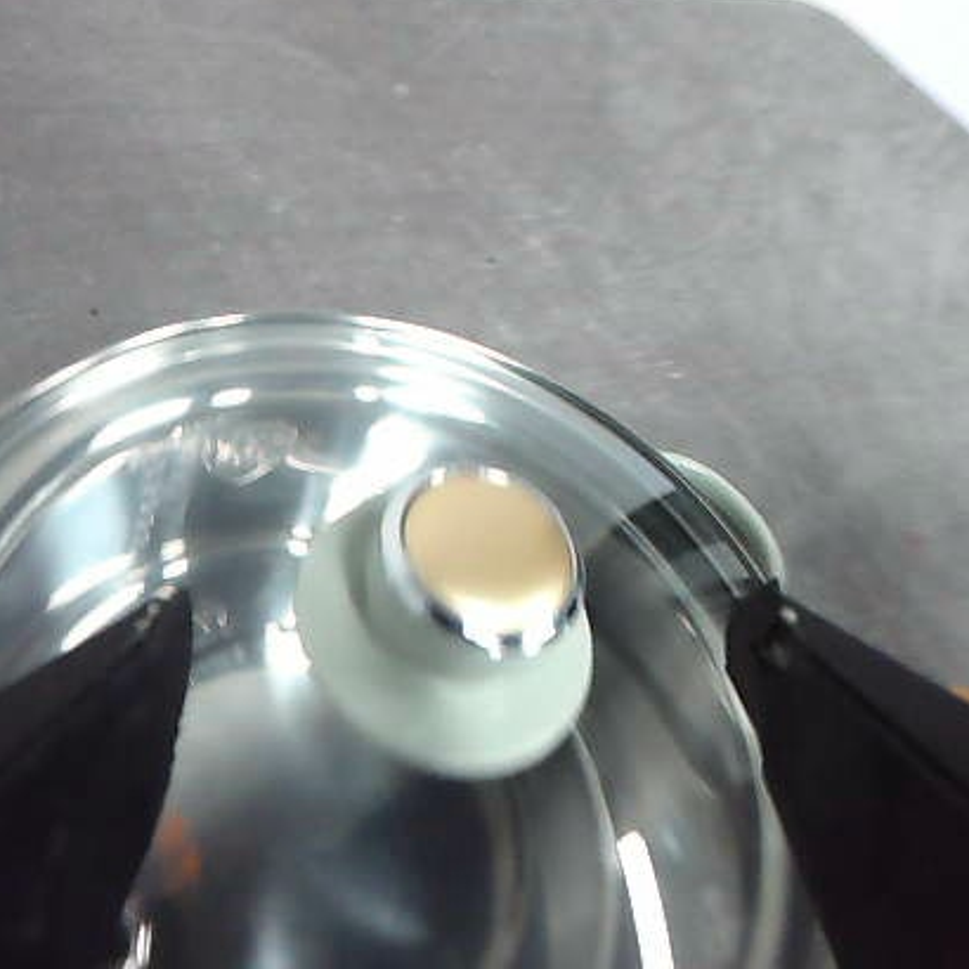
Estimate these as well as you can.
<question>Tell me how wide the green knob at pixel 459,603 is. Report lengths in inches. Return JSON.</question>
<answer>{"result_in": 2.3}</answer>
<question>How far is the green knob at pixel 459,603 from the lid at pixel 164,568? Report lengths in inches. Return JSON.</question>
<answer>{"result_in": 4.9}</answer>
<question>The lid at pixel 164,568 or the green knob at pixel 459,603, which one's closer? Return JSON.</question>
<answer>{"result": "green knob"}</answer>
